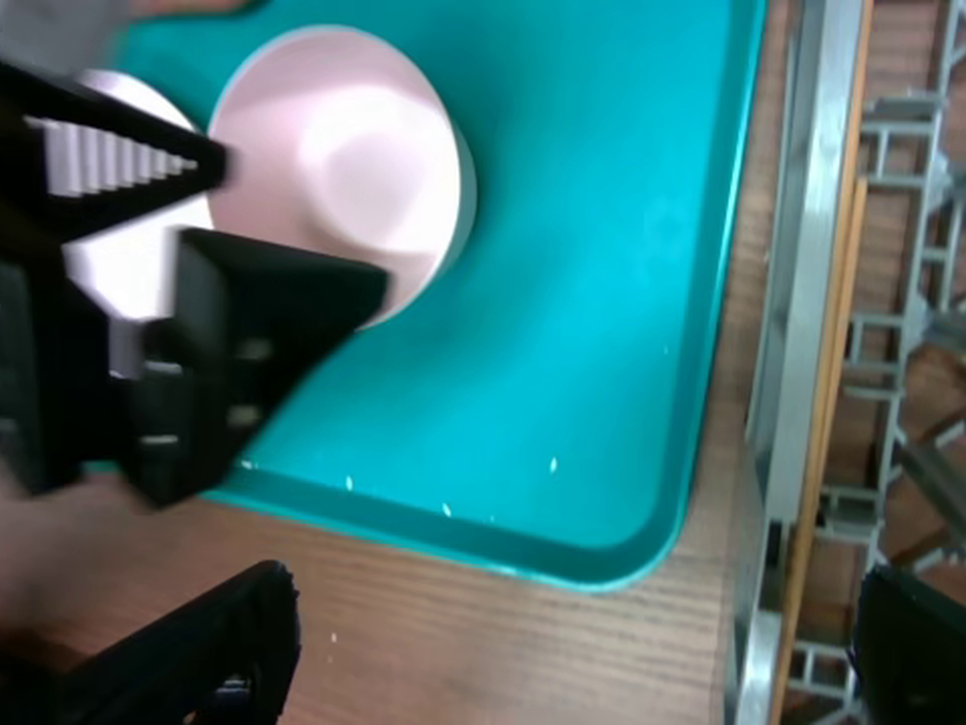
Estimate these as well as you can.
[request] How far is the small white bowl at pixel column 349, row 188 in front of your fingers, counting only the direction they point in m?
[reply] 0.245 m
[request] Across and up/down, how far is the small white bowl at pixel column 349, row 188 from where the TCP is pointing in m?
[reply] left: 0.109 m and up: 0.016 m
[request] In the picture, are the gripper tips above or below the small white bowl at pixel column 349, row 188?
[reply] below
